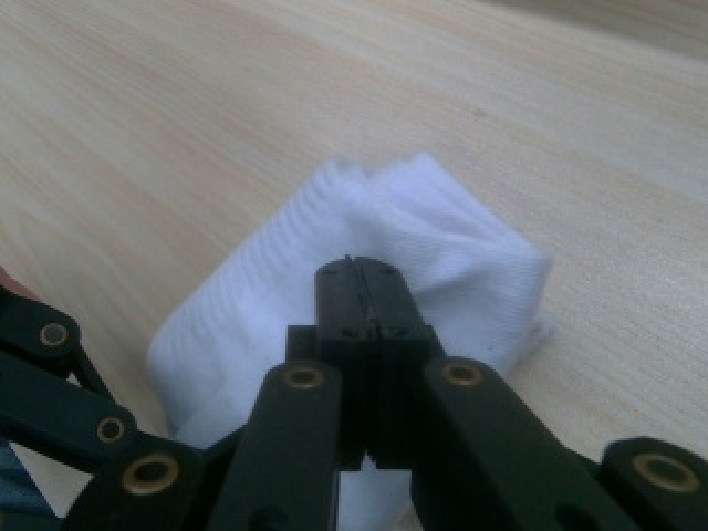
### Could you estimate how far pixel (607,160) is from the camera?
Approx. 135 millimetres

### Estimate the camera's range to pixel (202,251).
Approx. 166 millimetres

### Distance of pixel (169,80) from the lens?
Approx. 188 millimetres

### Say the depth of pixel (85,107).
Approx. 200 millimetres

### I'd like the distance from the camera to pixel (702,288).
Approx. 122 millimetres

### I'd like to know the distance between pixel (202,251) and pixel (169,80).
Approx. 76 millimetres

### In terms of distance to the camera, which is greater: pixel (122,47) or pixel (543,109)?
Pixel (122,47)

